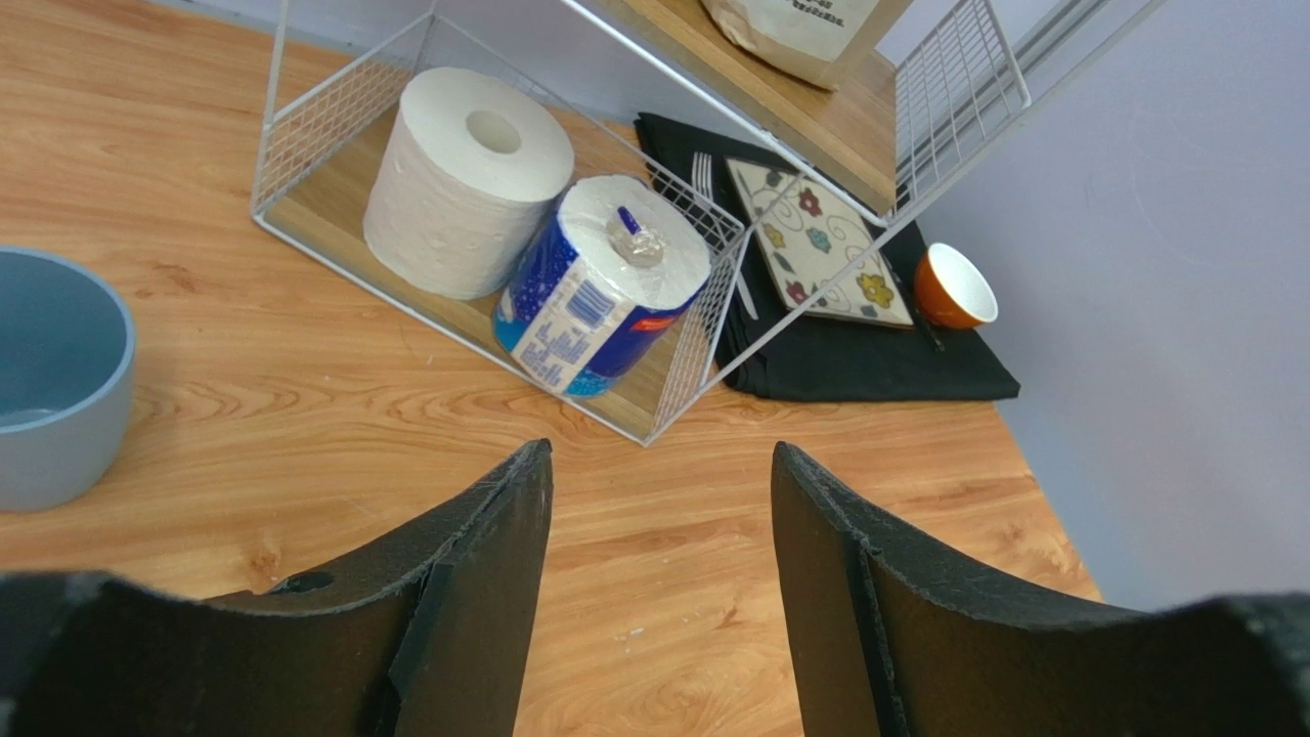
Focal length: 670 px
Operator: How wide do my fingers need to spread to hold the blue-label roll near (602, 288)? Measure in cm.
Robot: 9.5
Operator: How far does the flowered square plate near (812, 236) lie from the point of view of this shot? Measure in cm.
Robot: 75.6
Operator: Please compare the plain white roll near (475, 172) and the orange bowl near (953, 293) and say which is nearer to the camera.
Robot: plain white roll
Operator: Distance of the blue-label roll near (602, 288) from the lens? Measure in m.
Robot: 0.380
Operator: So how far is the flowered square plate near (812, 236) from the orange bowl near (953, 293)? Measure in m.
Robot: 0.197
